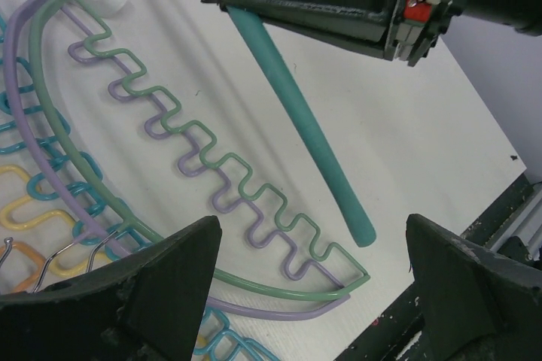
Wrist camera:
<question>Along the approach axis only, how far from the fingertips to the metal hook at pixel (9, 240) (centimeters)? Tell me briefly.</question>
<answer>About 3.7 centimeters, forward only.</answer>
<question>Tell me the sideways distance I'd have to cover to line up with the metal hook at pixel (9, 240). Measure in centimeters. Tell me briefly.</question>
<answer>About 22.0 centimeters to the left.</answer>
